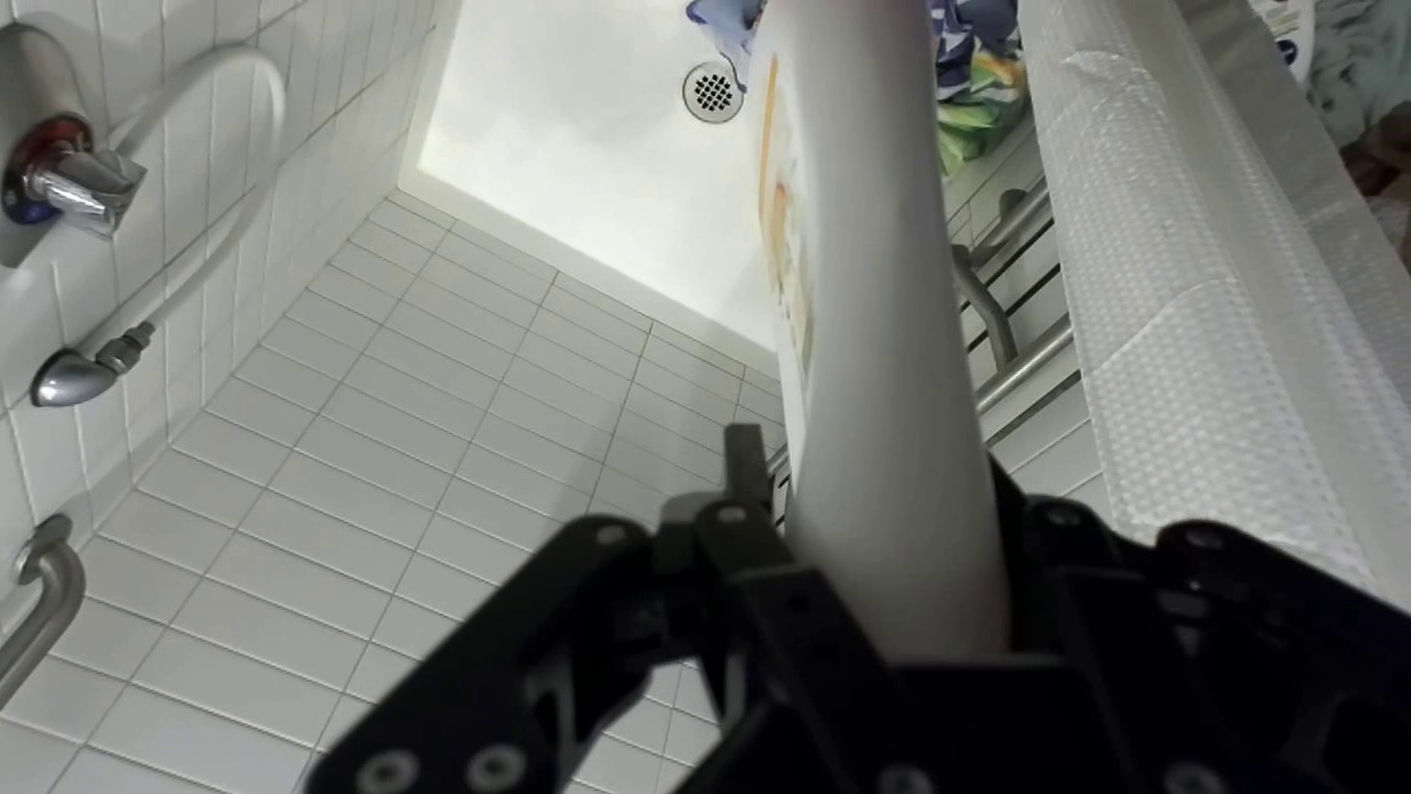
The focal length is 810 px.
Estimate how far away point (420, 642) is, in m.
1.16
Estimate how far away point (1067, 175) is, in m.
0.69
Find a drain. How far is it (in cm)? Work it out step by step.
Pixel: (712, 97)
Endpoints: (700, 65), (722, 123)
Size in the image = sqrt((722 - 700)**2 + (123 - 65)**2) = 62 px
Physical size ~ 11.4 cm
Distance from the camera = focal length * physical size / size in the image = 810 * 11.4 / 62 = 148.9 cm
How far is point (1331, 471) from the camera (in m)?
0.42
